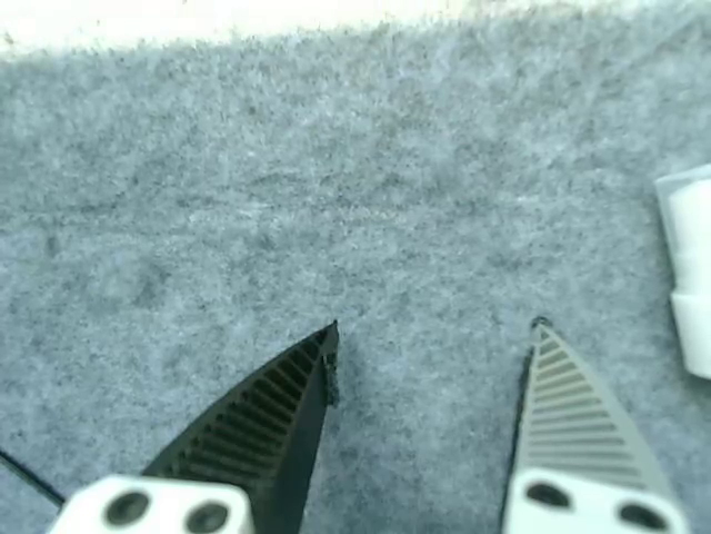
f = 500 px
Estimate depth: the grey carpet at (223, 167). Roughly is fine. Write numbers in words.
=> Five inches
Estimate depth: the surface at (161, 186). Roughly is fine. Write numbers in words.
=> Five inches
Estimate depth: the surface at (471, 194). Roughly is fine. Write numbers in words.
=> Five inches
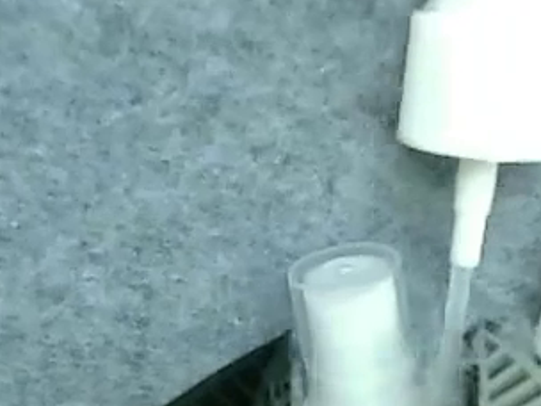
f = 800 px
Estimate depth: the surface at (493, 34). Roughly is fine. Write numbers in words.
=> Four inches
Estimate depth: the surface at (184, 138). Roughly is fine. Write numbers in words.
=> Five inches
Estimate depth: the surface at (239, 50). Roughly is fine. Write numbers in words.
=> Five inches
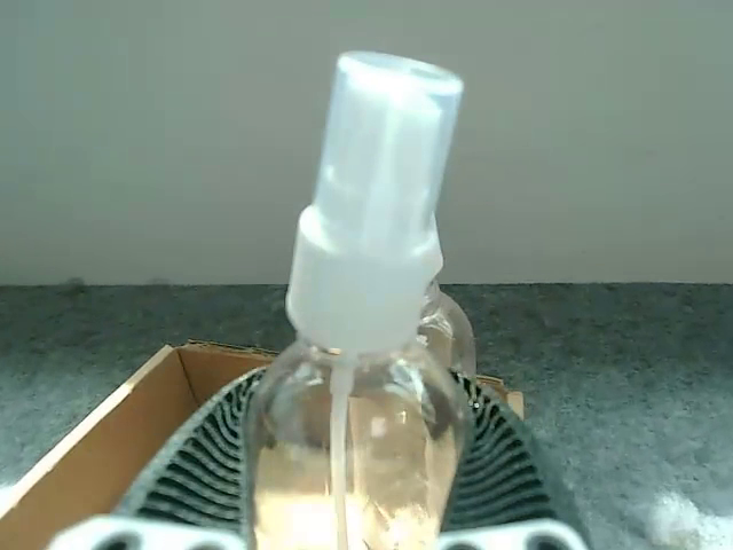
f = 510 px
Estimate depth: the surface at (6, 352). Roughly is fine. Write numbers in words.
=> Twelve inches
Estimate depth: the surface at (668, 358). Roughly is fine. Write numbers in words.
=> Ten inches
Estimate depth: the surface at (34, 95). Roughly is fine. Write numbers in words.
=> Twelve inches
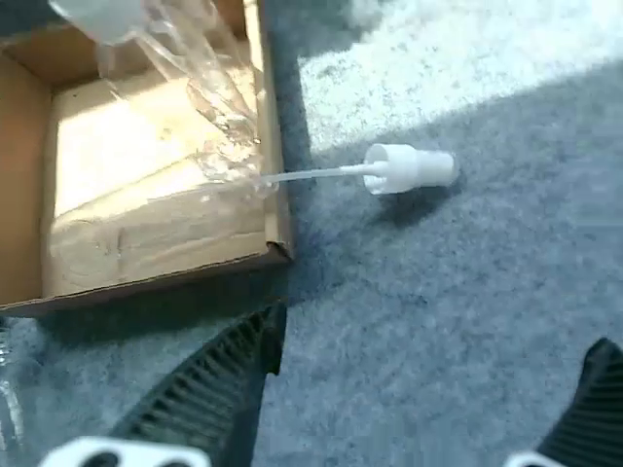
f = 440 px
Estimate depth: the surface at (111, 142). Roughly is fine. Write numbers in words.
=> Ten inches
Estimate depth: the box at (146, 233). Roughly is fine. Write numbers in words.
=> Nine inches
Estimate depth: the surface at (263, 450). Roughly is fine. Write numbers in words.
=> Eight inches
